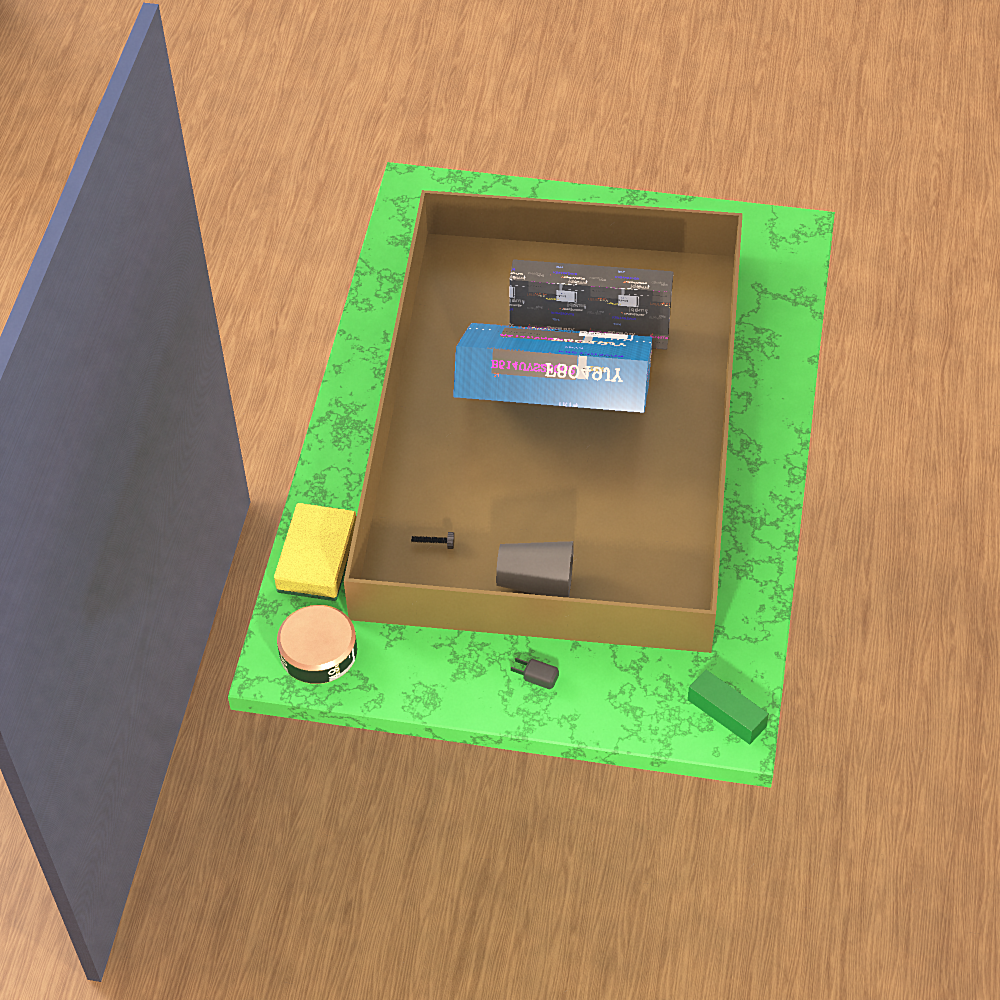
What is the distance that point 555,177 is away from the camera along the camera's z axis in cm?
386.9

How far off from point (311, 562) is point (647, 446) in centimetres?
42.4

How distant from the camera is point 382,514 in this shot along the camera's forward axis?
237.3 centimetres

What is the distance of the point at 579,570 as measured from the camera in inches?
91.38

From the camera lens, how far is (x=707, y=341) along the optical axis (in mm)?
2525

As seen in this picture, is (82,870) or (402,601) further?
(82,870)

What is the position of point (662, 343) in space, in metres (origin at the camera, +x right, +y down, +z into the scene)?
(0.197, -0.189, 2.506)

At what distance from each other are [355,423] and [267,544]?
0.943m

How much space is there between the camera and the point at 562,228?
2.607 meters

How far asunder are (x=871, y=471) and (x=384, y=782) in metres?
0.980

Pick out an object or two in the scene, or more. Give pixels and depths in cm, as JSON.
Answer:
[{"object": "cup", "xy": [536, 567], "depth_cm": 225.4}, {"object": "box", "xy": [553, 367], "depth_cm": 234.2}]

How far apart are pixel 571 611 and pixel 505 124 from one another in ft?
6.323

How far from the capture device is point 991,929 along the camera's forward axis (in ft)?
9.633

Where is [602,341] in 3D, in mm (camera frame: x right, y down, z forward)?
(120, -185, 2422)

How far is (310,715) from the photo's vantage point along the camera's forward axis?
7.330 feet

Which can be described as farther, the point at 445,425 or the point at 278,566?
the point at 445,425

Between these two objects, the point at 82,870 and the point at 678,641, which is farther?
the point at 82,870

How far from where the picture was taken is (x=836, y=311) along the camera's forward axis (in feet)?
11.988
